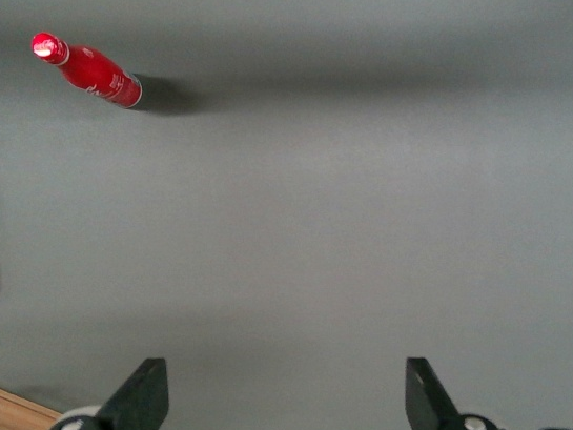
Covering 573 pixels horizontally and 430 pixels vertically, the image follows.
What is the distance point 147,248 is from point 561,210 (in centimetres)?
60.8

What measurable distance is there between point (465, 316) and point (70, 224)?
0.591m

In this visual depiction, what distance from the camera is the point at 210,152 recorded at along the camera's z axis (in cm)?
59.5

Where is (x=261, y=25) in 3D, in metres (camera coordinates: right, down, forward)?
(-0.034, -0.256, 0.572)

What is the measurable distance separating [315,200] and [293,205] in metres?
0.033

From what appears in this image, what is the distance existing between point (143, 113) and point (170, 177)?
93 millimetres

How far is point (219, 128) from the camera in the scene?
0.591 meters

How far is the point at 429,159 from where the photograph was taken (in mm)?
590

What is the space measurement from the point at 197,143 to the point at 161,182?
7.5 cm

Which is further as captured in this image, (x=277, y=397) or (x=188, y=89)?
(x=277, y=397)

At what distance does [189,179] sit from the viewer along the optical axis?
599mm

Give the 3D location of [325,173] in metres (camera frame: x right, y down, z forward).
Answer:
(0.056, -0.058, 0.596)

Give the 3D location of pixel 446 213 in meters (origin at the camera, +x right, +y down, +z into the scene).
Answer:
(0.234, -0.002, 0.599)

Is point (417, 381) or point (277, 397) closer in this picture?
point (417, 381)

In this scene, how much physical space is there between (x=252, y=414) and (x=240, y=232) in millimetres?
282

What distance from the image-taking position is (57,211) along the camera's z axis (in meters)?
0.607

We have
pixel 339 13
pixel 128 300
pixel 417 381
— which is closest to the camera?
pixel 417 381

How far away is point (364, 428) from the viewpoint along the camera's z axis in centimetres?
64.0

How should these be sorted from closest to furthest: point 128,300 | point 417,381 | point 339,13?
point 417,381 < point 339,13 < point 128,300

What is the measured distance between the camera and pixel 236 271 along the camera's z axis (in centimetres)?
61.3

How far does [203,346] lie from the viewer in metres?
0.627

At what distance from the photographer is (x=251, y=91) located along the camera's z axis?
23.03 inches
